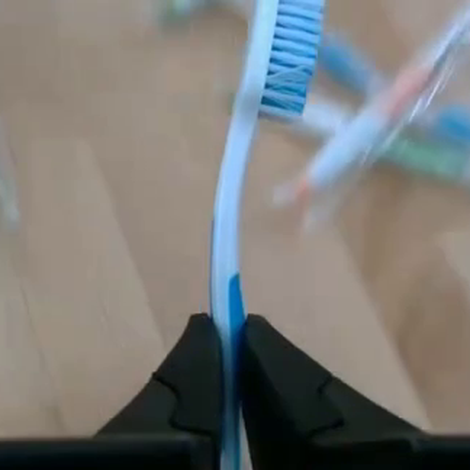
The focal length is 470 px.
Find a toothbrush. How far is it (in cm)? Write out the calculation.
Location: (395, 108)
Opposite edges: (379, 93), (408, 123)
Apparent size = √((408 − 379)² + (123 − 93)²) = 42 px
True size ≈ 2.1 cm
Distance = focal length × true size / apparent size = 470 × 2.1 / 42 = 23.5 cm
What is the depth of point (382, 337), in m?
0.20
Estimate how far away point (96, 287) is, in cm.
19.4
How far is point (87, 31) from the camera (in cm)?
23.2
